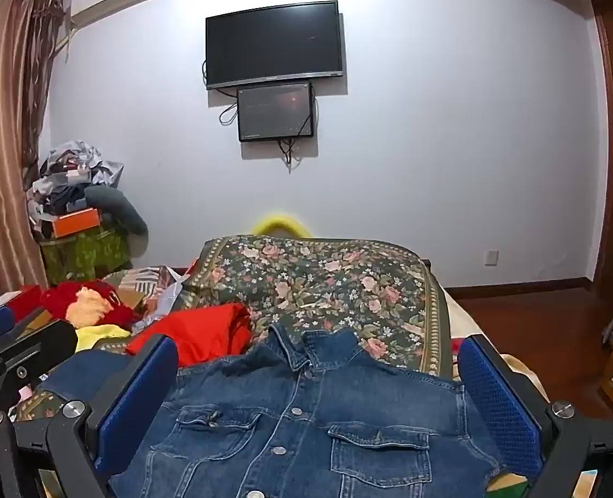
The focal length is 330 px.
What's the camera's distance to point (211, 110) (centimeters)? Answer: approximately 169.7 centimeters
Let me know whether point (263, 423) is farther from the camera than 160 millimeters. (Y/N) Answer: Y
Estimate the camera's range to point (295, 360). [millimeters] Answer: approximately 532 millimeters
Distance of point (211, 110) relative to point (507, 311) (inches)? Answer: approximately 80.9 inches
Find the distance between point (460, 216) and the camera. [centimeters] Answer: approximately 174.7 centimeters
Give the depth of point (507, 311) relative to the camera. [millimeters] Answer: approximately 1662 millimeters
